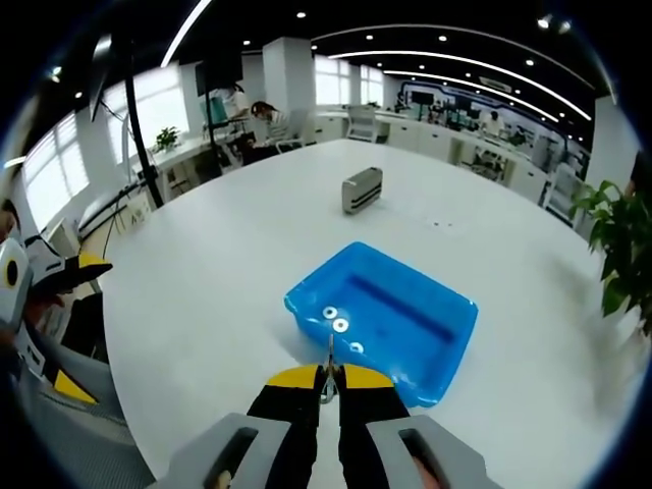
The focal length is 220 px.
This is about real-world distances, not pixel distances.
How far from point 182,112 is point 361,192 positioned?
4329 millimetres

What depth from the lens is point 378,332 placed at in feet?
0.74

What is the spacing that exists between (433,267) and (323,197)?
0.933 feet

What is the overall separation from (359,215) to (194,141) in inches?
108.20

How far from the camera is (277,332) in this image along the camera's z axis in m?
0.23

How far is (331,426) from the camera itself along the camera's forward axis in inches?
6.06

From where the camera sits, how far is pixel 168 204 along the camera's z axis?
20.69 inches

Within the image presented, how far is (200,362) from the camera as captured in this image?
0.20 meters

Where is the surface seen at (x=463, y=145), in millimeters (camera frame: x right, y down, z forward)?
(1850, -1598, 2231)

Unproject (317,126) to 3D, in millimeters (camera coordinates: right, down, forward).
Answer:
(-175, -2112, 2923)

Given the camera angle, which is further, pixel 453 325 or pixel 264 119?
pixel 264 119

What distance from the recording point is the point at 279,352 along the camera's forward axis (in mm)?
211

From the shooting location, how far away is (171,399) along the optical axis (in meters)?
0.15

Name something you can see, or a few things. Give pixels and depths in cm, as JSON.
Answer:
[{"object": "blue container", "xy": [437, 351], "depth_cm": 20.0}]

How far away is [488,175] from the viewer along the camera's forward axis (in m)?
2.96

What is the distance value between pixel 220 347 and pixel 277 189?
411mm

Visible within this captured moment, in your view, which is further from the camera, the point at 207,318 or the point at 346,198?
the point at 346,198

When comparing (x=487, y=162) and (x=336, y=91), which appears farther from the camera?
(x=336, y=91)
